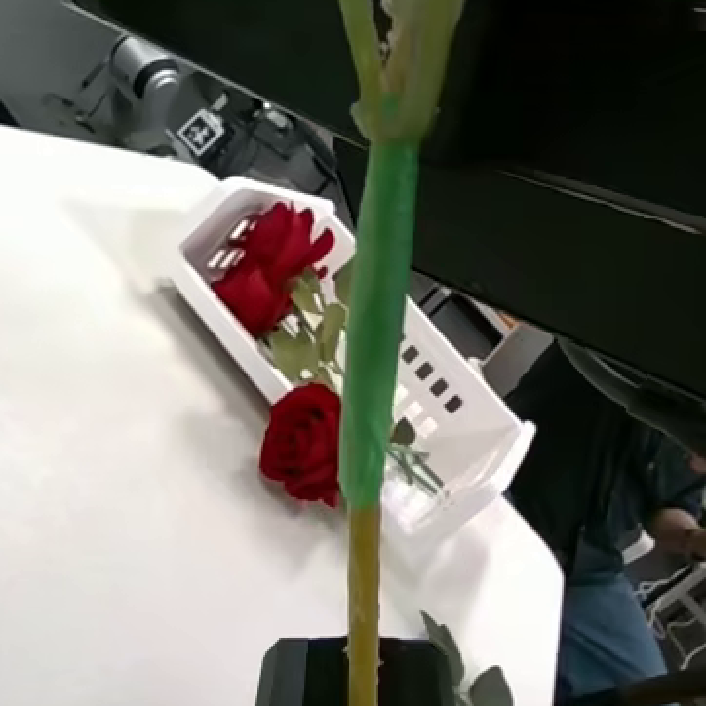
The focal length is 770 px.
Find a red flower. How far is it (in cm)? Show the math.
Pixel: (277, 246)
Edge pixels: (230, 307), (313, 224)
Size in the image = √((313 - 230)² + (307 - 224)²) = 117 px
Physical size ≈ 11.6 cm
Distance from the camera = focal length · physical size / size in the image = 770 · 11.6 / 117 = 76.3 cm
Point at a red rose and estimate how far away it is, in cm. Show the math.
Pixel: (303, 437)
Edge pixels: (298, 497), (301, 386)
Size in the image = √((301 - 298)² + (497 - 386)²) = 111 px
Physical size ≈ 8.6 cm
Distance from the camera = focal length · physical size / size in the image = 770 · 8.6 / 111 = 59.7 cm
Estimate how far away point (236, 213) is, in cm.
74.7
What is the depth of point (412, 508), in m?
0.742
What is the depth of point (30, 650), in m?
0.348
